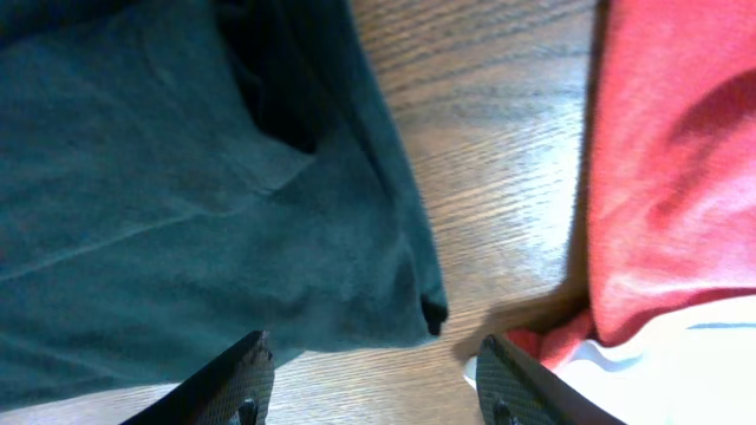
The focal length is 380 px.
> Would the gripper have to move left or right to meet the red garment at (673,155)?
Right
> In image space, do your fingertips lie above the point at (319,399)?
Yes
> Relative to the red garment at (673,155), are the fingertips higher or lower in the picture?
Lower
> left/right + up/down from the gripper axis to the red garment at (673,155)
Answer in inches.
3.1 in right and 1.7 in up
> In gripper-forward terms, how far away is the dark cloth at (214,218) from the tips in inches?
1.6 in
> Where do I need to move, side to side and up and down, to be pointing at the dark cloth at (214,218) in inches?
2.1 in left and 0.6 in up
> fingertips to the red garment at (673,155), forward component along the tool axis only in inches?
1.0 in
